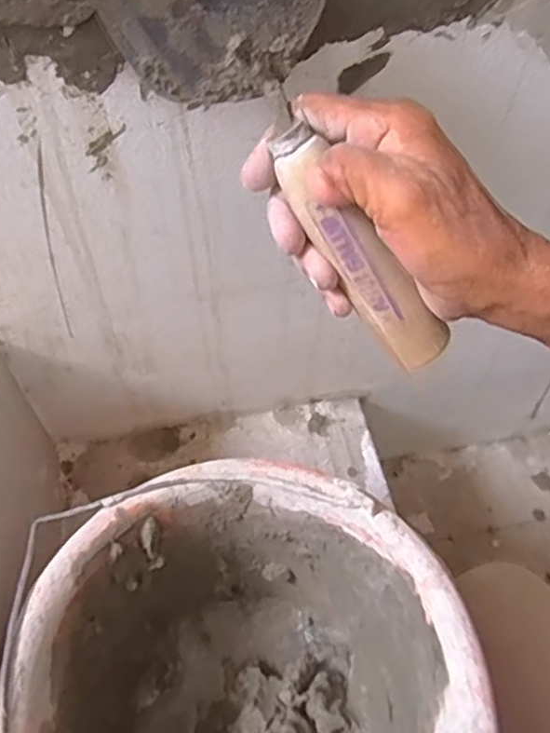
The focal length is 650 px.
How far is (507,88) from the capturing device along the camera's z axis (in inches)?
14.11

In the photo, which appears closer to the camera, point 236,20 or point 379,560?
point 236,20

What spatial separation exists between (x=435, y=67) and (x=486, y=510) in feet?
1.78

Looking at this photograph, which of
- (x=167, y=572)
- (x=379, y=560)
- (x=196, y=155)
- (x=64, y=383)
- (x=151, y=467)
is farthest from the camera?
(x=151, y=467)

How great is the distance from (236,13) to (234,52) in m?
0.02

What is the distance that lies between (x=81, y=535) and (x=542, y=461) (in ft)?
1.87

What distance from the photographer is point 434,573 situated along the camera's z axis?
15.15 inches

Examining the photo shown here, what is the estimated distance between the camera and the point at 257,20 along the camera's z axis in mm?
269

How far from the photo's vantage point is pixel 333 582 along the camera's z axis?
0.46 meters

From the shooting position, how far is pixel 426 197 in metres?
0.26

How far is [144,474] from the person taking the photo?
58.0cm

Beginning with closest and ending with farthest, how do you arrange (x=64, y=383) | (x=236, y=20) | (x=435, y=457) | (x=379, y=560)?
(x=236, y=20) < (x=379, y=560) < (x=64, y=383) < (x=435, y=457)

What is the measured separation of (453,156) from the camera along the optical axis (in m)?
0.26

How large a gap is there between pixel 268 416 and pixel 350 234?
0.34m

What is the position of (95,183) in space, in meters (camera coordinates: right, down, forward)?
(-0.101, -0.103, 0.354)

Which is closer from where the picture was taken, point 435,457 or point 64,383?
point 64,383

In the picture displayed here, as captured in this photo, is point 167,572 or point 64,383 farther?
point 64,383

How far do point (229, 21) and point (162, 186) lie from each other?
117 mm

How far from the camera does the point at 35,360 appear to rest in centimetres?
47.9

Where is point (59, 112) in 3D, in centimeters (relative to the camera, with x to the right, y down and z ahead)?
(-10.9, -12.8, 31.3)

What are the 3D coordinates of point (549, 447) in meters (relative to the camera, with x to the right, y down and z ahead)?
(0.317, 0.091, 0.784)

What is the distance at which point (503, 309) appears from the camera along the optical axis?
28.4 centimetres

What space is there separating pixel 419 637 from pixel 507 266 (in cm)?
23.3
